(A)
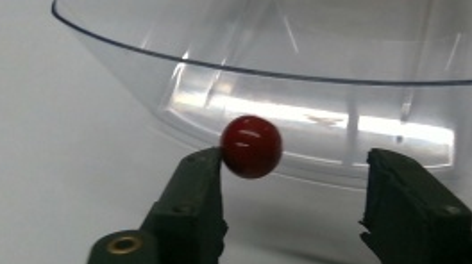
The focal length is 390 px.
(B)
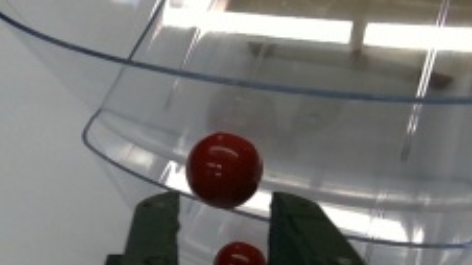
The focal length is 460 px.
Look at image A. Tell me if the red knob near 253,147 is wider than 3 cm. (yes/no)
No

